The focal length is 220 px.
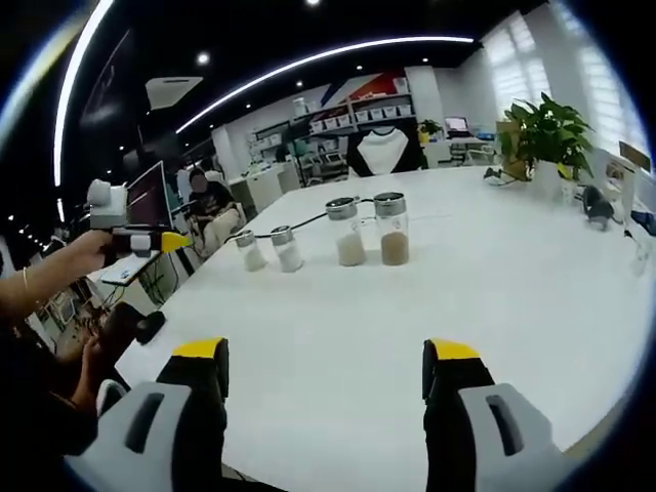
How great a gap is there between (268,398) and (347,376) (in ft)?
0.330

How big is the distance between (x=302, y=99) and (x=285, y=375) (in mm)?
5614

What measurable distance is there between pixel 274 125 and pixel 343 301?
18.456 ft

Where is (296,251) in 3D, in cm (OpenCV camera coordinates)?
(-6.0, 1.5, 44.4)

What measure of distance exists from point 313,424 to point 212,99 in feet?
17.133

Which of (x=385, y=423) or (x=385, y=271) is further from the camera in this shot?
(x=385, y=271)

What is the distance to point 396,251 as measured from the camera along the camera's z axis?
371 millimetres

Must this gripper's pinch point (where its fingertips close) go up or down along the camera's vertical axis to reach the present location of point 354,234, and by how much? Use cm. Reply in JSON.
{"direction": "up", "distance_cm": 7.4}

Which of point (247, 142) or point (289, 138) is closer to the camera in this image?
point (289, 138)

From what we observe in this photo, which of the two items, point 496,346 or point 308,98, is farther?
point 308,98

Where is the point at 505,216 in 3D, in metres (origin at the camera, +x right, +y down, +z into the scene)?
(0.468, -0.072, 0.411)

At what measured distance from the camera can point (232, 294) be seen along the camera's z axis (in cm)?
42.4

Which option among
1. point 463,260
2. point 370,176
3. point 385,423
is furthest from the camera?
point 370,176

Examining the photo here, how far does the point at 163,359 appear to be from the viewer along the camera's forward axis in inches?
10.75

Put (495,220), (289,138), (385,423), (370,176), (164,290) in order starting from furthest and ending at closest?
(289,138) > (164,290) > (370,176) > (495,220) > (385,423)

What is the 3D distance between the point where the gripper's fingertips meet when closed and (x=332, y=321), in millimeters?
183

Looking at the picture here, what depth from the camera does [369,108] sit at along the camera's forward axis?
4.215m

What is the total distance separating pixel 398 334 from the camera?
0.249 meters

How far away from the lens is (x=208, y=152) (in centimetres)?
494.5

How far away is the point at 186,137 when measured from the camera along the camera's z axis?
4652 millimetres

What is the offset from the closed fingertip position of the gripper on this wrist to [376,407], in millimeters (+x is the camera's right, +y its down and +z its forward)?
(41, 113, 43)

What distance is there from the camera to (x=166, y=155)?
1411mm

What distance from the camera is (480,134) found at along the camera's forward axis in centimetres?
230.7

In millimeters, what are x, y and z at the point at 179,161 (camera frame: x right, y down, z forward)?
(-1346, -767, 1546)

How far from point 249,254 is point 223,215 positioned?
1.781 m

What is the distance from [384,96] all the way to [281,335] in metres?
5.264

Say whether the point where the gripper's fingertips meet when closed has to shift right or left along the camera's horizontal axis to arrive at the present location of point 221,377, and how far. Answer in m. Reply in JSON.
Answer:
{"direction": "left", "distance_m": 0.060}
